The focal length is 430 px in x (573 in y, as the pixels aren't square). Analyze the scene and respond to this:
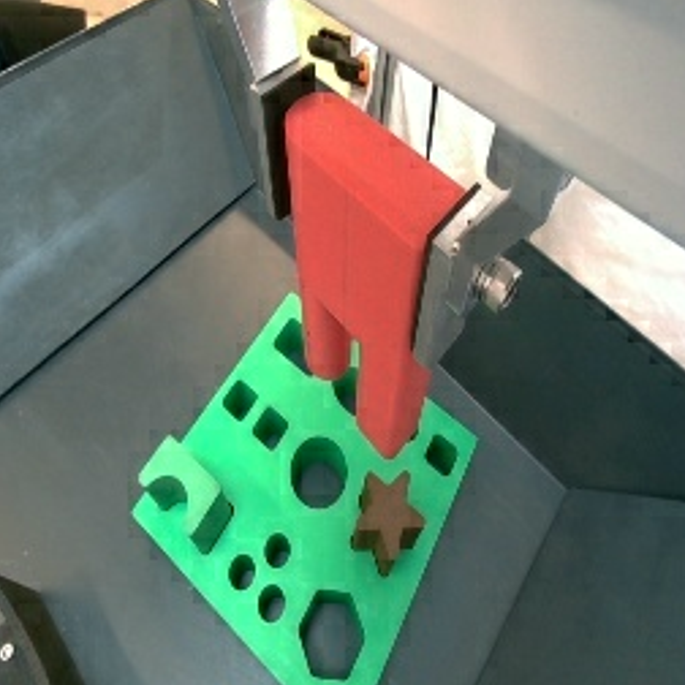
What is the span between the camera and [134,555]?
39.9 cm

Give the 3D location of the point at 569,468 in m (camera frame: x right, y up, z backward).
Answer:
(0.233, -0.097, -0.435)

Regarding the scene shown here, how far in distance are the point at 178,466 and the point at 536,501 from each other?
35.1cm

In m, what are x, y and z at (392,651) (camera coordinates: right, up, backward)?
(0.045, -0.207, -0.377)

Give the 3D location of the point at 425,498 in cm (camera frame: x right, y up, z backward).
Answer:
(7.5, -10.6, -38.5)

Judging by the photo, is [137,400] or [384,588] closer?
[384,588]

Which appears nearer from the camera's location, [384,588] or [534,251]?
[384,588]

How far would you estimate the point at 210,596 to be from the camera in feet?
1.13

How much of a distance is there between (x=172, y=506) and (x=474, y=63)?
0.37 metres

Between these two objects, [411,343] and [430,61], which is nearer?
[430,61]

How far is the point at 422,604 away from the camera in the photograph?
1.291 feet

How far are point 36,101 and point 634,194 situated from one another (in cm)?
59.2

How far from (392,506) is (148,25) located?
1.732 ft

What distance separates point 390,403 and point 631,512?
0.35m

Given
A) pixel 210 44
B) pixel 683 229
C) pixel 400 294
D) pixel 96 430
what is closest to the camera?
pixel 683 229

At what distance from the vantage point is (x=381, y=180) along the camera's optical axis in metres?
0.12

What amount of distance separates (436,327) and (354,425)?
0.976ft

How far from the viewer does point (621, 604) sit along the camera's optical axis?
34.0 cm

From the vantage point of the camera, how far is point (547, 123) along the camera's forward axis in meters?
0.07

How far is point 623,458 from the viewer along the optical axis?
39.4cm

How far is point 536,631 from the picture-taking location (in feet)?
1.20

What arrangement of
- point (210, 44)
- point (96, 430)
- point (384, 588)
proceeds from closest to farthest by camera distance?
point (384, 588) → point (96, 430) → point (210, 44)

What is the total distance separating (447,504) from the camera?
0.38 m
